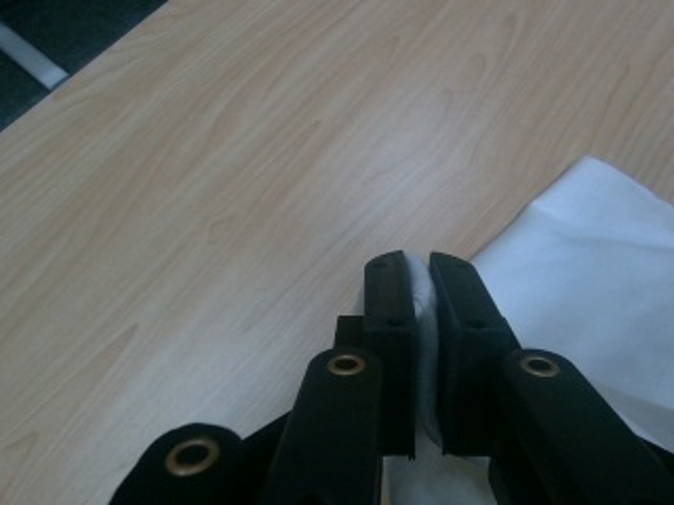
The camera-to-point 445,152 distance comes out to 298 millimeters.
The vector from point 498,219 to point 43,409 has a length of 279 millimeters.
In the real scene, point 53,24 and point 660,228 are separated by 1820 millimeters, point to point.
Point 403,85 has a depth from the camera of 328 millimeters.
